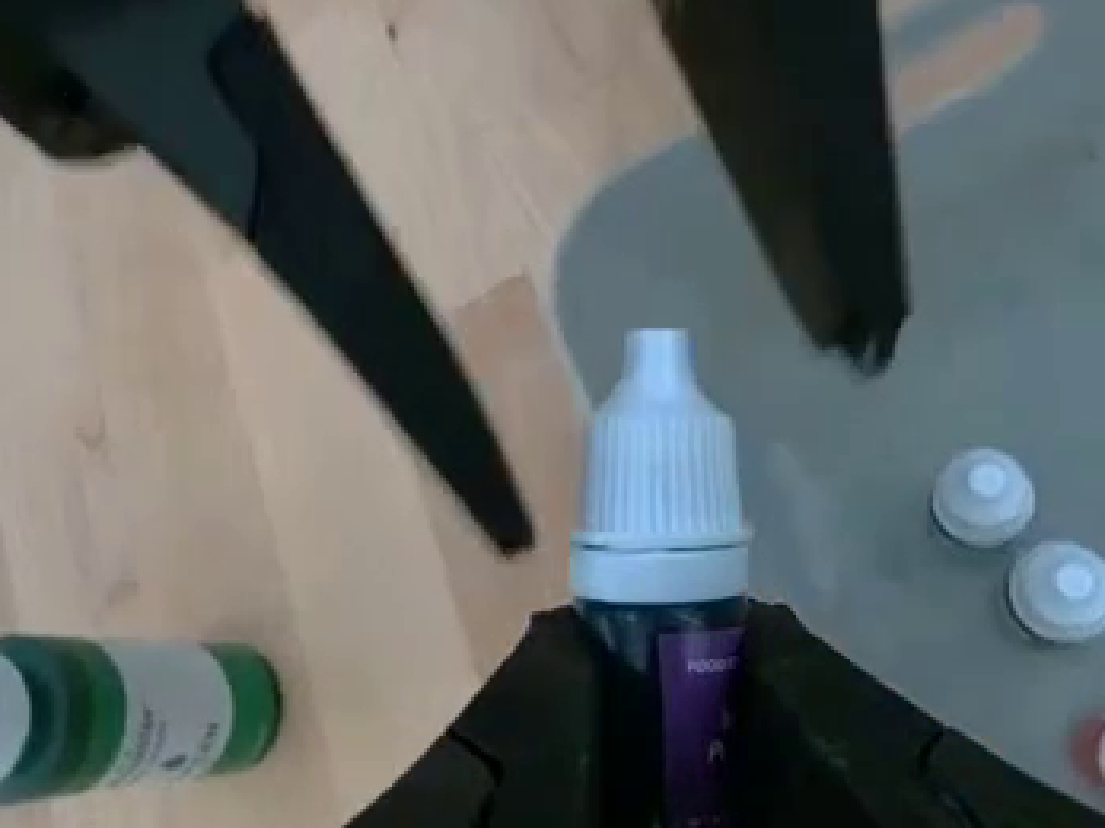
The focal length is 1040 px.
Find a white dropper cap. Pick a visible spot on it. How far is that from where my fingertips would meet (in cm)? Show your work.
Where the fingertips would meet: pixel (649, 634), depth ≈ 11.0 cm
White dropper cap: pixel (660, 539), depth ≈ 9.4 cm
Forward = object depth − fingertip depth = 9.4 − 11.0 = -1.6 cm
Right of the fingertips ≈ 0.0 cm
Down from the fingertips ≈ -1.1 cm
Total distance = √(forward² + right² + down²) = √((-1.6)² + 0.0² + (-1.1)²) = 1.9 cm
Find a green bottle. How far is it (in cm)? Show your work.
Position in the image: (23, 718)
Opposite edges: (23, 635), (23, 800)
Size in pixels = 800 − 635 = 165 px
Actual size ≈ 3.3 cm
Depth = focal length × actual size ÷ size in pixels = 1040 × 3.3 ÷ 165 = 20.8 cm
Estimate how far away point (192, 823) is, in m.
0.28
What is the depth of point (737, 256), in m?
0.22
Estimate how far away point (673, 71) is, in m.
0.27
